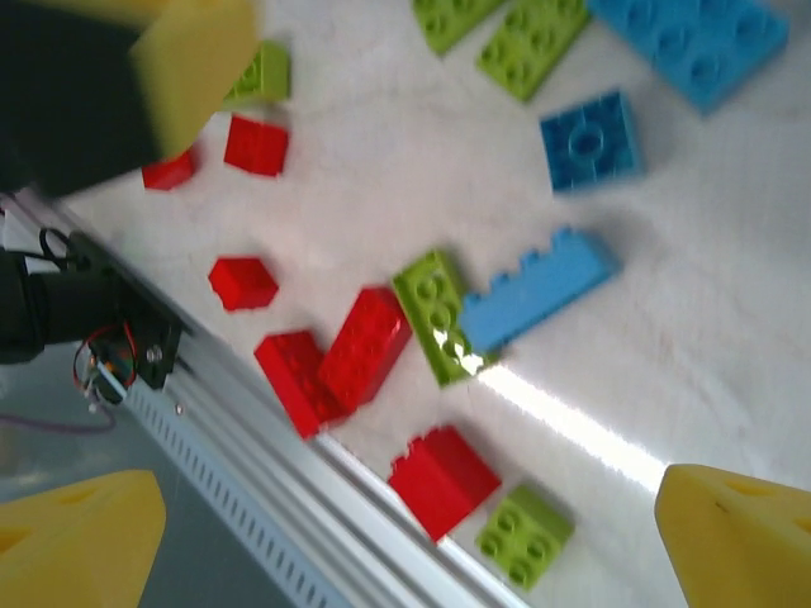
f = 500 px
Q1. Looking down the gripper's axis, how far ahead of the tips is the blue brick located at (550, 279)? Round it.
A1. around 11 centimeters

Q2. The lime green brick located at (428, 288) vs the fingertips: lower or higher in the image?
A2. higher

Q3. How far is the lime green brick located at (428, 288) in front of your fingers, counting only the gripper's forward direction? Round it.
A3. around 16 centimeters

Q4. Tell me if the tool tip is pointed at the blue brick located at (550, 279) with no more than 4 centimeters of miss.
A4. no

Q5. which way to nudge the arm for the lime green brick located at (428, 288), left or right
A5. right

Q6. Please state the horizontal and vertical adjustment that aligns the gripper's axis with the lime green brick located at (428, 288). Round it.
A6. right: 1 centimeter; down: 3 centimeters

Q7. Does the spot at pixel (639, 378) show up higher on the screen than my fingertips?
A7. yes

